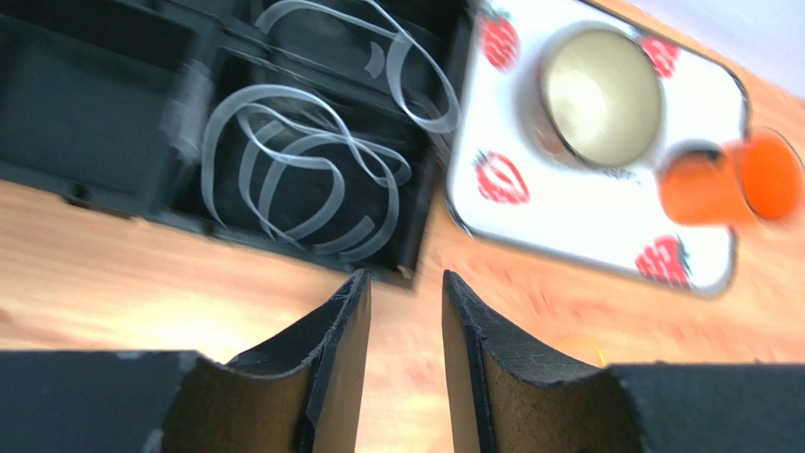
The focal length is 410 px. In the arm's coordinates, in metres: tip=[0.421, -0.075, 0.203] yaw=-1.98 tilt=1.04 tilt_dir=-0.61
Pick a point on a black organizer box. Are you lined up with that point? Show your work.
Black organizer box: pixel (99, 54)
Going straight down, the gripper lands at: (333, 282)
Gap right in the picture ≈ -0.172 m
Gap up in the picture ≈ 0.160 m
Picture right, in the arm's axes = (cos(yaw), sin(yaw)) = (cos(-1.98), sin(-1.98)) = (-0.398, -0.917)
Picture up, in the arm's axes = (-sin(yaw), cos(yaw)) = (0.917, -0.398)
Move = gap right × picture right + gap up × picture up = -0.172 × (-0.398, -0.917) + 0.160 × (0.917, -0.398) = (0.215, 0.094) m
Target = tip + move = (0.421, -0.075) + (0.215, 0.094) = (0.636, 0.019) m
Distance to move = √(0.215² + 0.094²) = 0.235 m
Lined up (within 0.02 m)? 0.235 ≥ 0.02, so no
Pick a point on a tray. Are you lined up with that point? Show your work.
Tray: pixel (585, 216)
Going straight down, the gripper lands at: (333, 282)
Gap right in the picture ≈ 0.246 m
Gap up in the picture ≈ 0.068 m
Picture right, in the arm's axes = (cos(yaw), sin(yaw)) = (cos(-1.98), sin(-1.98)) = (-0.398, -0.917)
Picture up, in the arm's axes = (-sin(yaw), cos(yaw)) = (0.917, -0.398)
Move = gap right × picture right + gap up × picture up = 0.246 × (-0.398, -0.917) + 0.068 × (0.917, -0.398) = (-0.036, -0.253) m
Target = tip + move = (0.421, -0.075) + (-0.036, -0.253) = (0.385, -0.328) m
Distance to move = √((-0.036)² + (-0.253)²) = 0.256 m
Lined up (within 0.02 m)? 0.256 ≥ 0.02, so no
